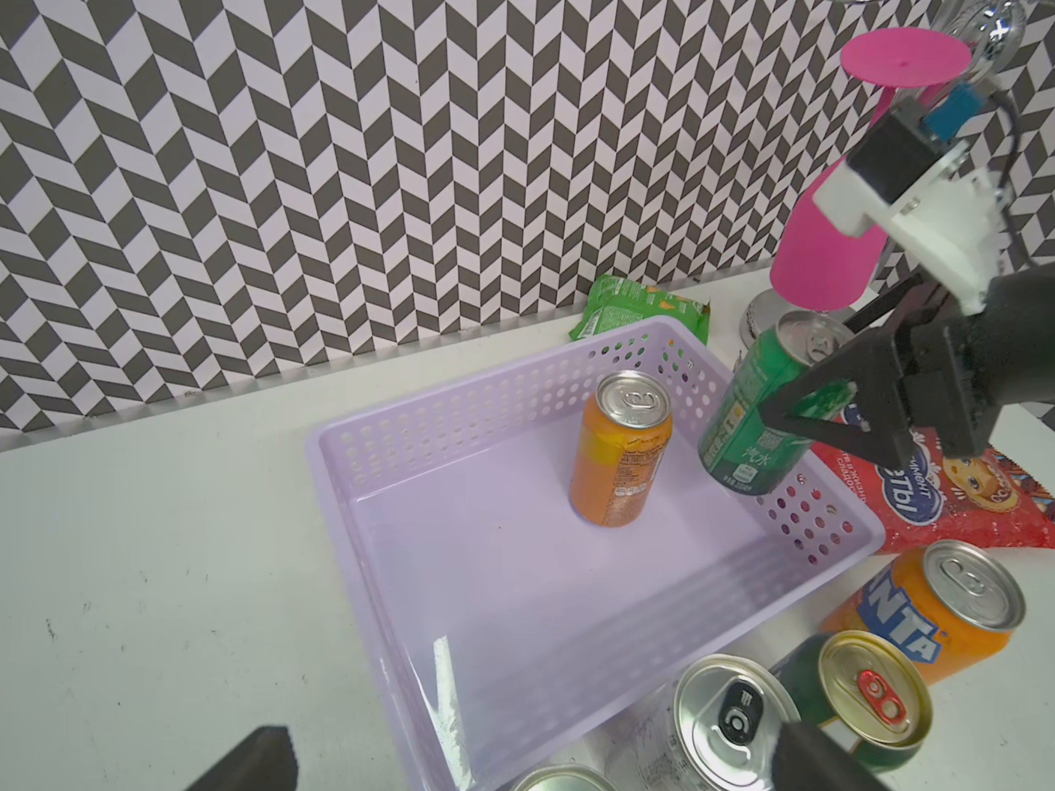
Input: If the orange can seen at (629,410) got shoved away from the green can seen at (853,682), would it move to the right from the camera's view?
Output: No.
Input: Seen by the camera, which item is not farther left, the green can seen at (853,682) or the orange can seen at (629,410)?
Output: The green can.
